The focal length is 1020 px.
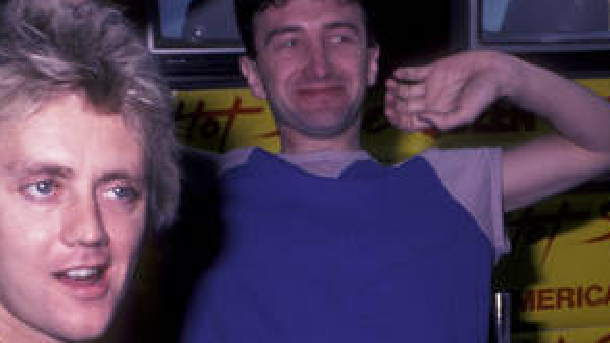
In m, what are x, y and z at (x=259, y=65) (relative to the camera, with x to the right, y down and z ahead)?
(-0.10, -0.23, 2.23)

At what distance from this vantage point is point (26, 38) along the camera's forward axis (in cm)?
126

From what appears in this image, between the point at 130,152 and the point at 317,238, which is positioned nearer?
the point at 130,152

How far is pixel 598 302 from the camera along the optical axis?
278 cm

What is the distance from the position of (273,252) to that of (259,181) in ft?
0.57

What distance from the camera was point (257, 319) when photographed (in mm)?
1875

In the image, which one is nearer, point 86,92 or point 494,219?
point 86,92

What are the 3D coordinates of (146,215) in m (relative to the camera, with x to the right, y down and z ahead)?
(-0.20, 0.06, 1.30)

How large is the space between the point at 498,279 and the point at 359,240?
0.92 m

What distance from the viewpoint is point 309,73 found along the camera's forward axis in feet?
6.92

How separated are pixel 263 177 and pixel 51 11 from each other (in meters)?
0.79

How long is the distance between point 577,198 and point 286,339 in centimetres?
114

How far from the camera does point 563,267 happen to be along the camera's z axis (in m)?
2.73

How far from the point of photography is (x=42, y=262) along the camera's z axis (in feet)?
3.92

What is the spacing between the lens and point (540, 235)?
270 cm

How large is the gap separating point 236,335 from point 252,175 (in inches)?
13.5

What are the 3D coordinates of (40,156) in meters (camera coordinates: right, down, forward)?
(-0.29, -0.02, 1.19)

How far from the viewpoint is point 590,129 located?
2022mm

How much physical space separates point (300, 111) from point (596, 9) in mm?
1113

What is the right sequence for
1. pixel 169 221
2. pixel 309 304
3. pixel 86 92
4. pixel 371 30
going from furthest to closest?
pixel 371 30 → pixel 309 304 → pixel 169 221 → pixel 86 92

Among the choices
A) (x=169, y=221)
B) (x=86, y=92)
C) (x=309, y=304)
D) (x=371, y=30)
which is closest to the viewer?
(x=86, y=92)

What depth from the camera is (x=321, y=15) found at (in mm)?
2134

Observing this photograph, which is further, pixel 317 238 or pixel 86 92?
pixel 317 238
